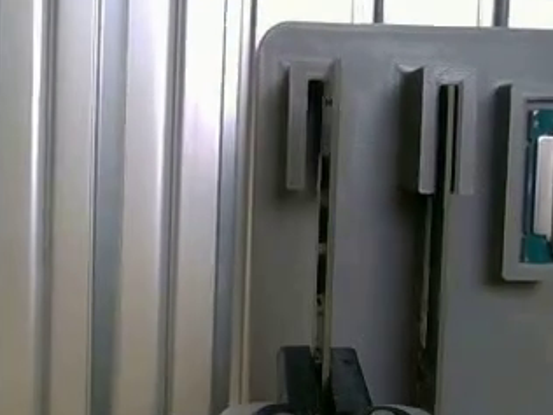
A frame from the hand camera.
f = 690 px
sensor-to-point at (277, 13) distance: 21.3 centimeters.
the point at (300, 240) observed depth: 21.2 centimeters.
point-to-point distance the point at (525, 321)–the point at (277, 13): 12.2 centimeters.
camera-to-point at (312, 76) distance: 19.9 centimeters.
